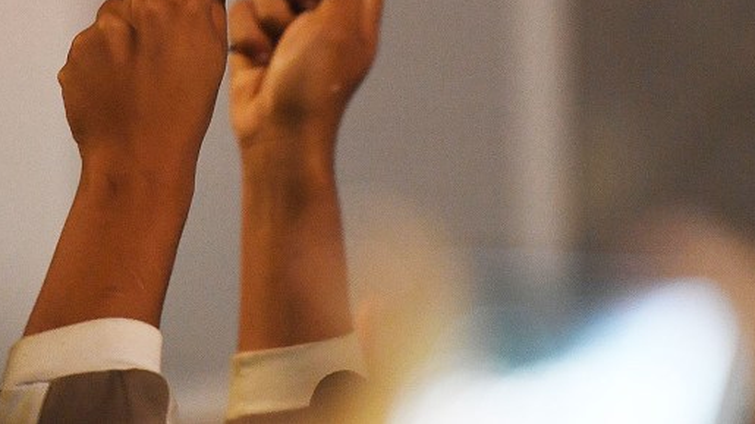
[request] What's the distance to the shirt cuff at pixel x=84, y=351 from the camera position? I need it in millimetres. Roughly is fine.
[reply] 977
